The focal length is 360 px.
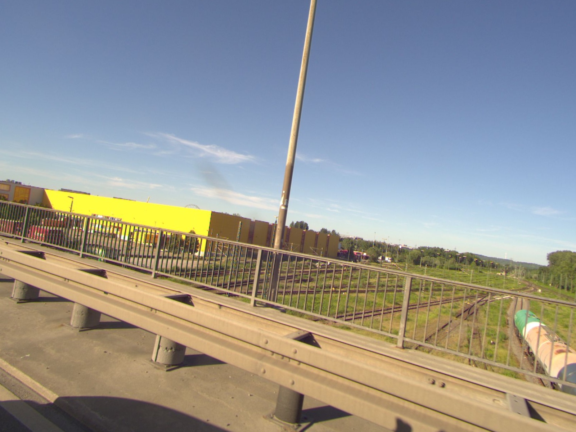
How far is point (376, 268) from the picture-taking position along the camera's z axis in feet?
16.4

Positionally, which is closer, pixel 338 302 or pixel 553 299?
pixel 553 299

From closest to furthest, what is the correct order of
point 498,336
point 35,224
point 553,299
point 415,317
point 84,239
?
point 553,299
point 84,239
point 35,224
point 498,336
point 415,317

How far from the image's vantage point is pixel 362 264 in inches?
201

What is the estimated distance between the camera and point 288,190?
624 centimetres

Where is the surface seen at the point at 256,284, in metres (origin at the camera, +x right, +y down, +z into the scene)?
(-5.65, 11.92, 64.04)

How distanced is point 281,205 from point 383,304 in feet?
209

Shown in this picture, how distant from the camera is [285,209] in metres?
6.25

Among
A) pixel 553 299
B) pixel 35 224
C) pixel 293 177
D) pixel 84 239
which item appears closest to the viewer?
pixel 553 299

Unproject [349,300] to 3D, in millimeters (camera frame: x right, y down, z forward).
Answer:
(11025, 14447, 62708)

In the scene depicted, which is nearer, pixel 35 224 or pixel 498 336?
pixel 35 224

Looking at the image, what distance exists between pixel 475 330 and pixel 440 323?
518 cm

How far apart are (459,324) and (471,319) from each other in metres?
9.61

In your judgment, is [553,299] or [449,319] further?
[449,319]

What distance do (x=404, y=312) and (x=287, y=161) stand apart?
2391 inches

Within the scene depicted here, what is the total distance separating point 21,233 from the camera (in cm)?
975

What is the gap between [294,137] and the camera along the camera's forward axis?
6318 millimetres

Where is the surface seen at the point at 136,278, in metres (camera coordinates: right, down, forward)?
(-23.80, 9.52, 56.40)

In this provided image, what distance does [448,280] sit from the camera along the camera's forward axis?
451 centimetres

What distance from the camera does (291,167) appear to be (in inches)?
247

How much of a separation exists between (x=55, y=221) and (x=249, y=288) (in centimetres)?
5398

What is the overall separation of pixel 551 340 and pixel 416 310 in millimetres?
34090

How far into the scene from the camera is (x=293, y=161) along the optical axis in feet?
20.6
